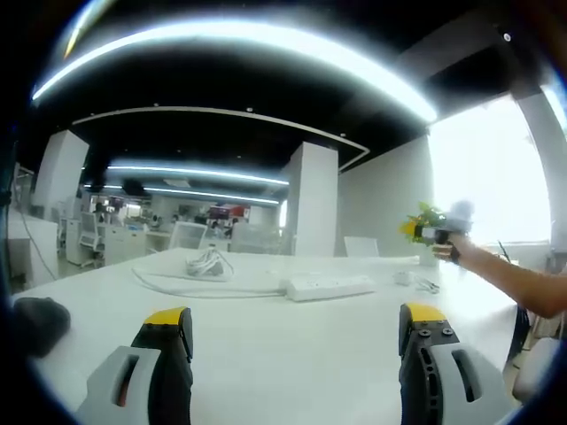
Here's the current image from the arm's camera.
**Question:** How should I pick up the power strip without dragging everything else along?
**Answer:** Grip its body and keep the cable slack.

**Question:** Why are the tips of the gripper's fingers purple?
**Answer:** They aren't purple; they're yellow.

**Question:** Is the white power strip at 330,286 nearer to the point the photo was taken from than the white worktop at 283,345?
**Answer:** No.

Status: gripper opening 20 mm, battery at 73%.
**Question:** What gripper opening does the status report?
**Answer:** 20 mm.

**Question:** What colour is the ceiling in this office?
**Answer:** Black.

